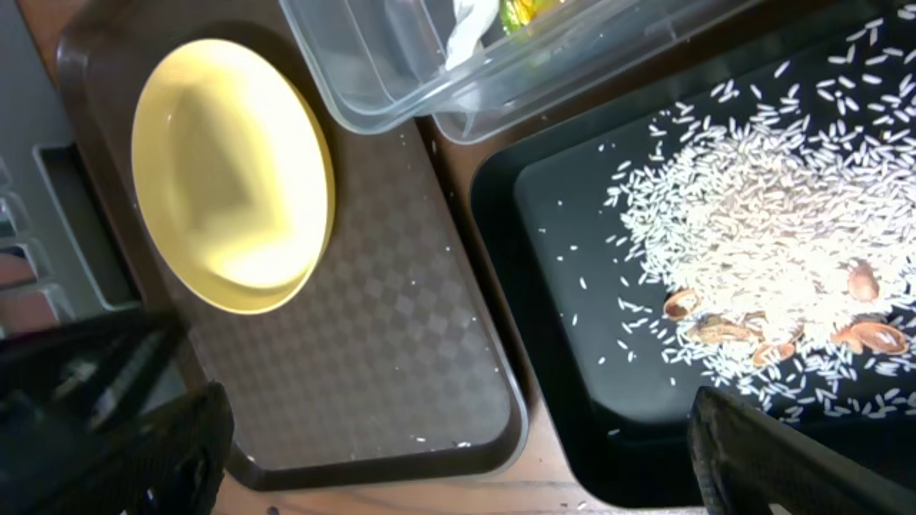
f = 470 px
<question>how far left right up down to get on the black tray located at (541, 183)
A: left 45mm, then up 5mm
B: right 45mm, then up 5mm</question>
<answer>B</answer>
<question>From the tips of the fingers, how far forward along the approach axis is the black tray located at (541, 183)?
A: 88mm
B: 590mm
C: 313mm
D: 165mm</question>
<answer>D</answer>
